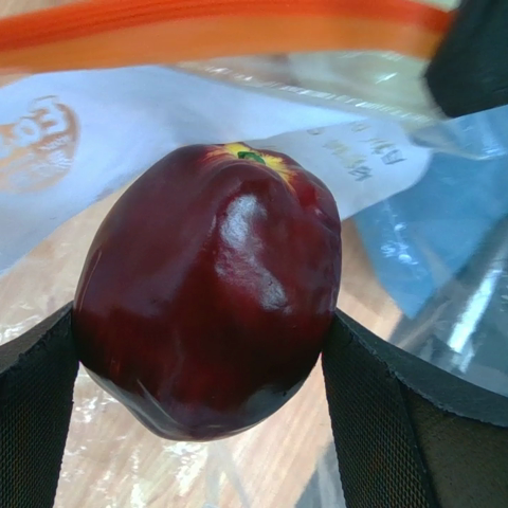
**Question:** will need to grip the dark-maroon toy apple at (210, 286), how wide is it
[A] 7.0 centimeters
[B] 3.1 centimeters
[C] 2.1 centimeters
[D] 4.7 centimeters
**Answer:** A

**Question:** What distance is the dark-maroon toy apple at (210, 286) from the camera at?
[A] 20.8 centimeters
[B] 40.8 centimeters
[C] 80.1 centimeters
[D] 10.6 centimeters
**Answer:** D

